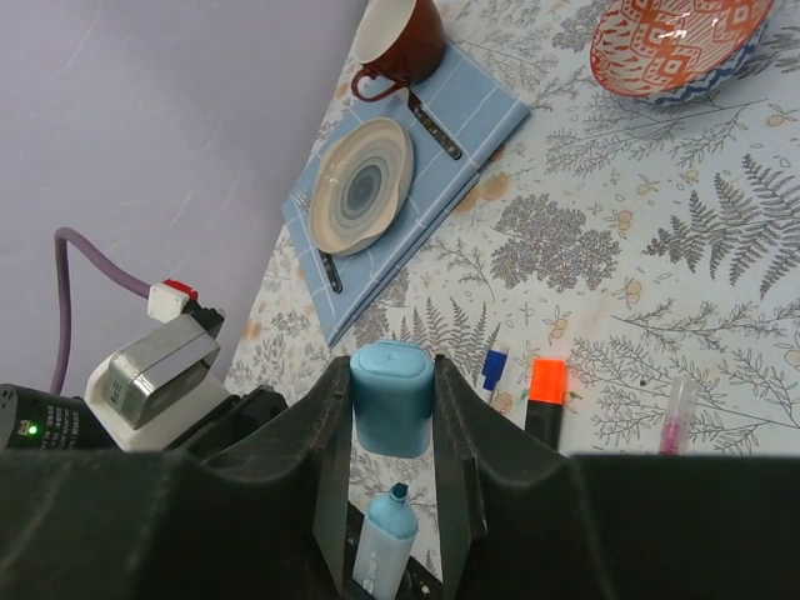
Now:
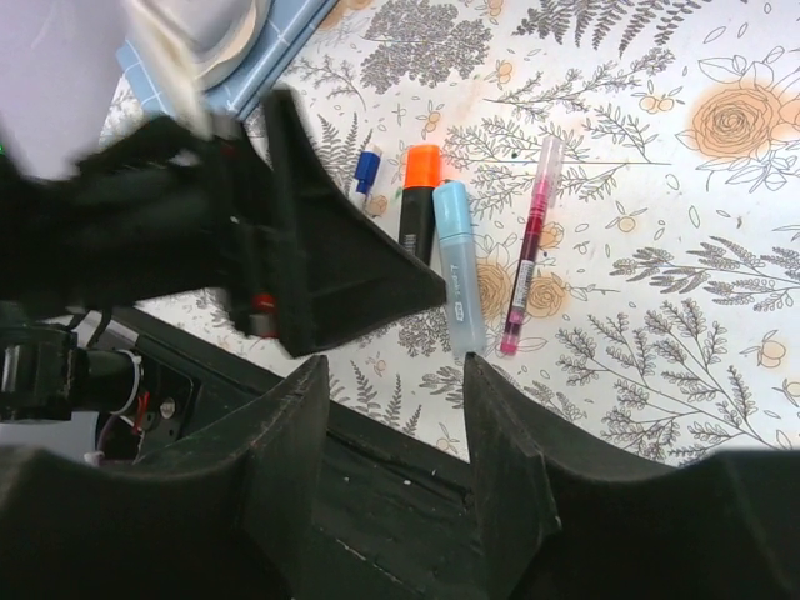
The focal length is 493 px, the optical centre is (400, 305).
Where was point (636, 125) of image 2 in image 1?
[782, 380]
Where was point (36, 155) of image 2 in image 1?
[216, 292]
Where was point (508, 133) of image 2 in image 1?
[636, 357]
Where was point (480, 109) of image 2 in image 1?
[608, 325]
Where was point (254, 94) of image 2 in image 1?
[393, 267]
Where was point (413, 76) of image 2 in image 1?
[540, 277]
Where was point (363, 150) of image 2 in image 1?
[491, 345]
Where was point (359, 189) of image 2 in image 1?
[486, 385]
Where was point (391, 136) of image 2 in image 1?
[518, 335]
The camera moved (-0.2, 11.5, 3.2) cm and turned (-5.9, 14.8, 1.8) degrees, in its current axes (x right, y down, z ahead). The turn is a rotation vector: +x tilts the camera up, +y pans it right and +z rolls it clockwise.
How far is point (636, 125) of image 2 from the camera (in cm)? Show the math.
Same point in image 1: (782, 380)
Lens distortion: small
Without the rotation = (782, 380) rotated by (5.9, -14.8, -1.8) degrees = (608, 313)
Parallax in y = 313 - 125 = 188 px
Pixels from centre = 313 - 305 = 8 px
Depth = (focal length * move down - pixels from centre * move ahead) / parallax = (493 * 11.5 - 8 * 3.2) / 188 = (5669.5 - 25.6) / 188 = 5643.9 / 188 = 30.0 cm
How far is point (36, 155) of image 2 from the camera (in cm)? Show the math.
Same point in image 1: (216, 292)
Lens distortion: small
Without the rotation = (216, 292) rotated by (5.9, -14.8, -1.8) degrees = (48, 244)
Parallax in y = 244 - 155 = 89 px
Pixels from centre = 244 - 305 = -61 px
Depth = (focal length * move down - pixels from centre * move ahead) / parallax = (493 * 11.5 - (-61) * 3.2) / 89 = (5669.5 - (-195.2)) / 89 = 5864.7 / 89 = 65.9 cm
